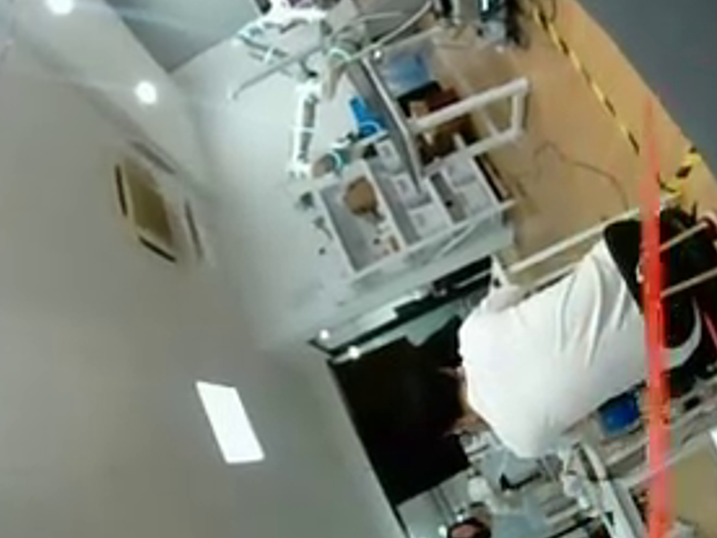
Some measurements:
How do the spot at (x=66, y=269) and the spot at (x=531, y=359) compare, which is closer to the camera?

The spot at (x=531, y=359)

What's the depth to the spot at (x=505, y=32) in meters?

2.51 m

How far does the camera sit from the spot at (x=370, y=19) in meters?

2.51 m

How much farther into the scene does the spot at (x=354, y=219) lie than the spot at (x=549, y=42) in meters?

2.62 m

